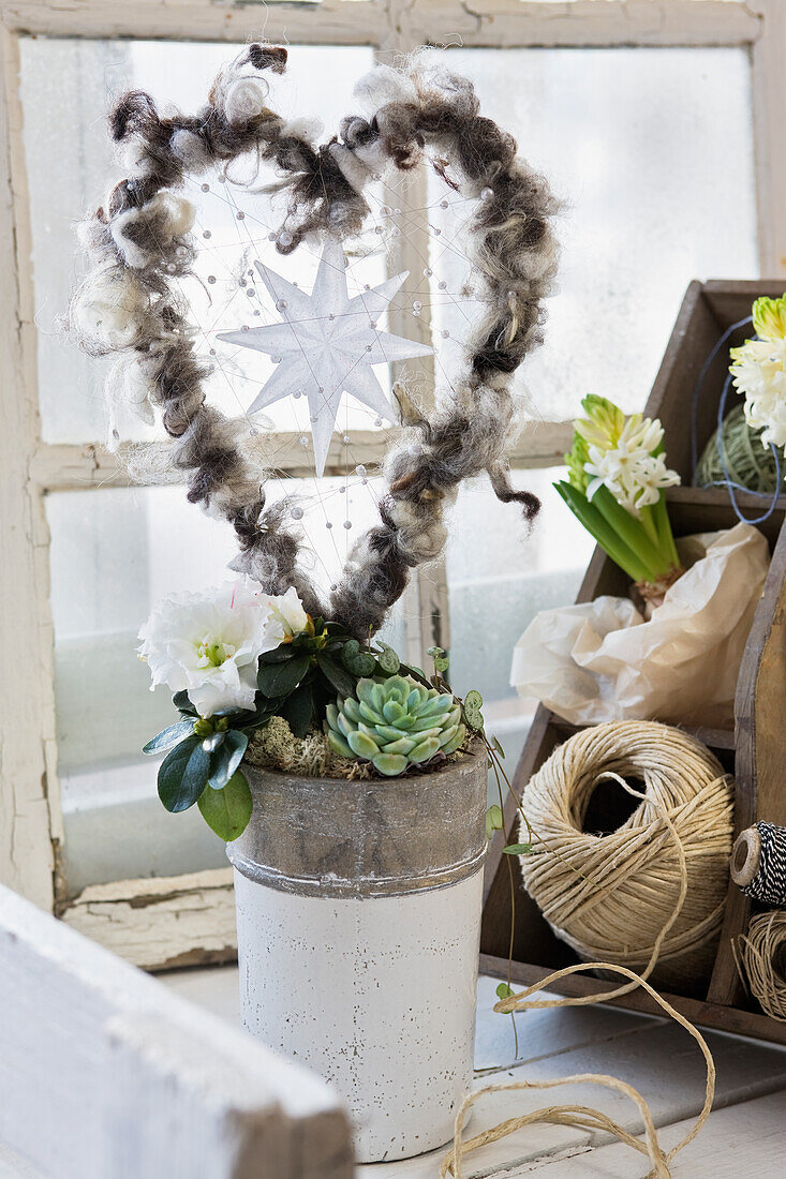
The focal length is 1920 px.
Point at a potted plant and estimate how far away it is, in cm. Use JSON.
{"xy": [284, 647], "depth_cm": 98.8}
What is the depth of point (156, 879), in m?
1.242
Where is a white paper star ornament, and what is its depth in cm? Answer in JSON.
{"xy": [326, 344], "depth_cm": 102.5}
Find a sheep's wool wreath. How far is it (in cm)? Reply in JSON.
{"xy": [296, 338], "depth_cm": 102.4}
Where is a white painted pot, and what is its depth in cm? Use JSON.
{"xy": [366, 940], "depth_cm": 95.0}
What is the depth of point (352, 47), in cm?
123.2
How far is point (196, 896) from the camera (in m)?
1.244
